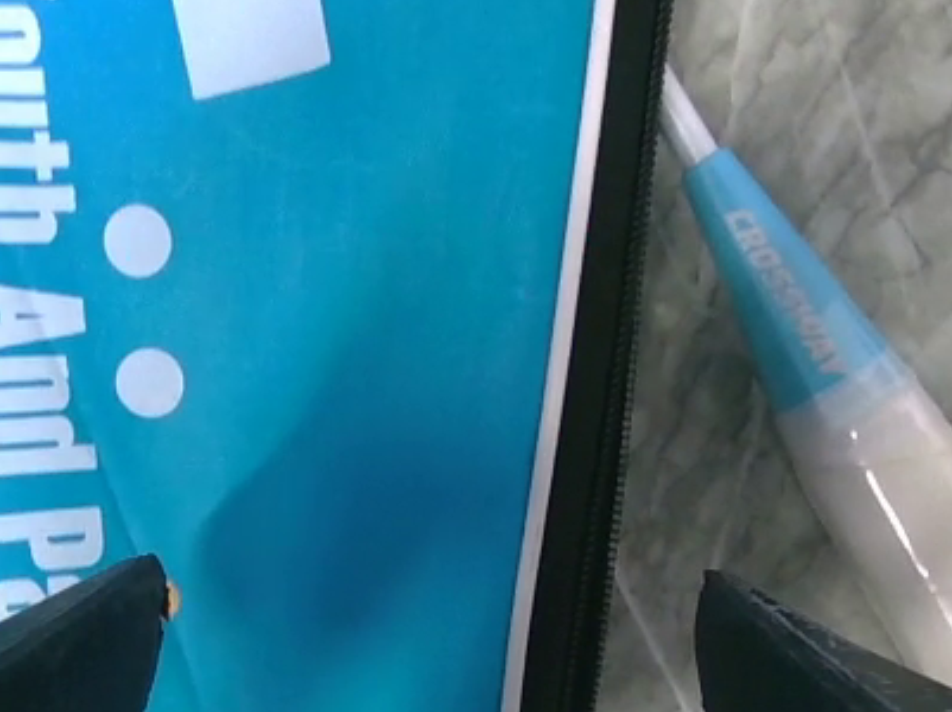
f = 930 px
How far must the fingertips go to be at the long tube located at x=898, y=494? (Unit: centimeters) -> 8.0 cm
